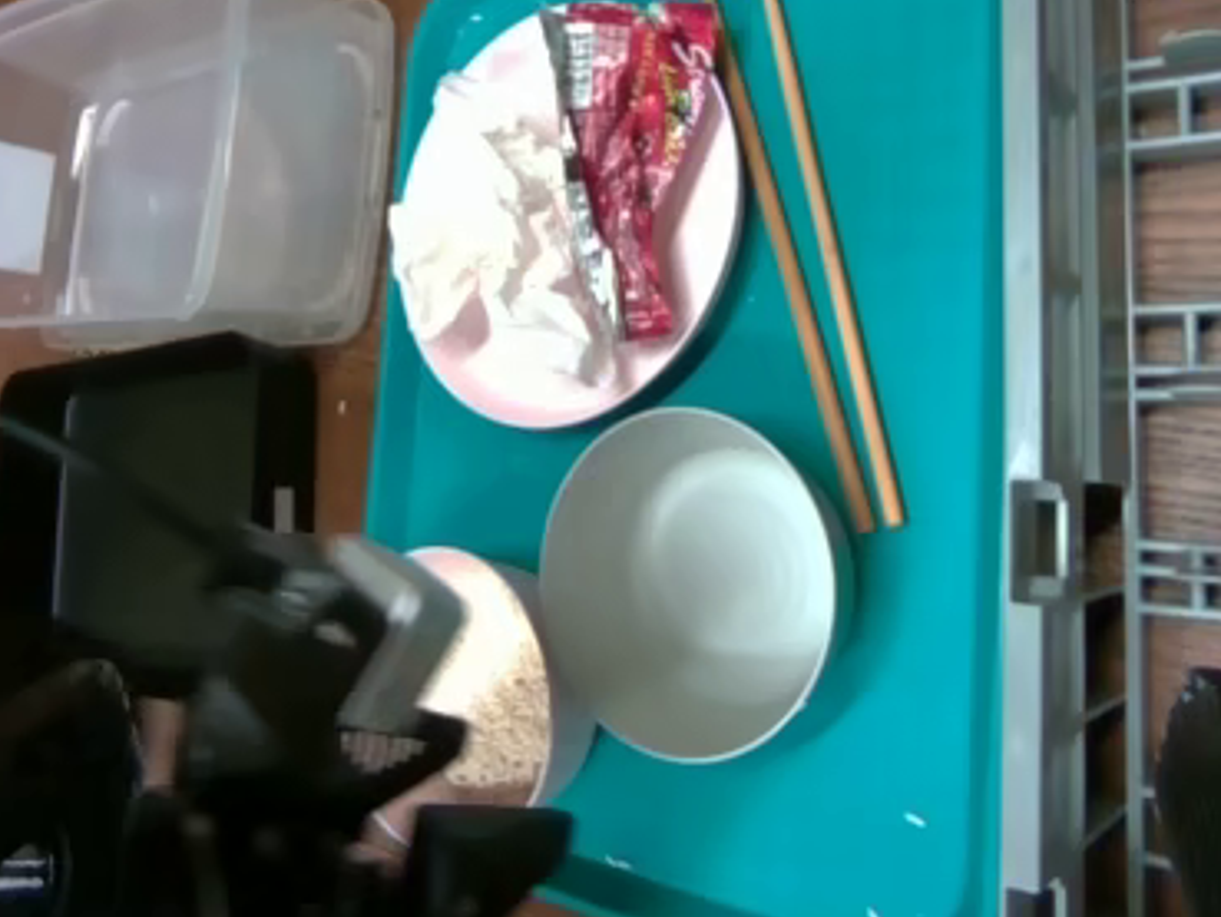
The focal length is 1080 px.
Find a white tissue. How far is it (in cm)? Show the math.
Position in the image: (478, 233)
Edge pixels: (446, 81), (515, 357)
Size in the image = sqrt((515 - 446)^2 + (357 - 81)^2) = 284 px
Real size: about 13.3 cm
Distance from the camera = focal length * real size / size in the image = 1080 * 13.3 / 284 = 50.6 cm
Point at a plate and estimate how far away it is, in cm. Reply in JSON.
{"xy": [524, 398], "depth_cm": 46.4}
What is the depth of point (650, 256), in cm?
42.5
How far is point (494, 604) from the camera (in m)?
0.416
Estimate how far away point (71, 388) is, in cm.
69.6
